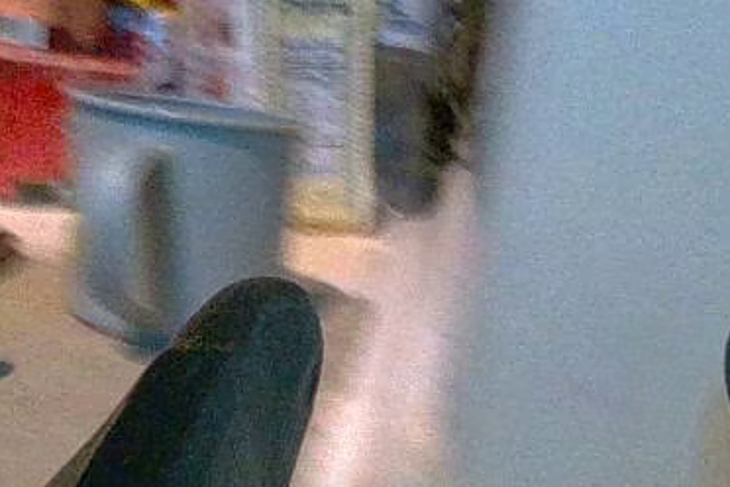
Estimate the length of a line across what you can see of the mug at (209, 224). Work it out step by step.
Real size ≈ 6.4 cm
Edges: (80, 213), (279, 231)
Apparent size = √((279 − 80)² + (231 − 213)²) = 200 px
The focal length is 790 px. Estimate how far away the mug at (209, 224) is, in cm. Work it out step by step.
Distance from the camera = focal length × real size ÷ apparent size = 790 × 6.4 ÷ 200 = 25.3 cm
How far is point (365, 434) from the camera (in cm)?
21.9
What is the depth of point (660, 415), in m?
0.130
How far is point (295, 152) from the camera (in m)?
0.282
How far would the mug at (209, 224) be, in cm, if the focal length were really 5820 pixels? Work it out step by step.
Distance from the camera = focal length × real size ÷ apparent size = 5820 × 6.4 ÷ 200 = 186.2 cm
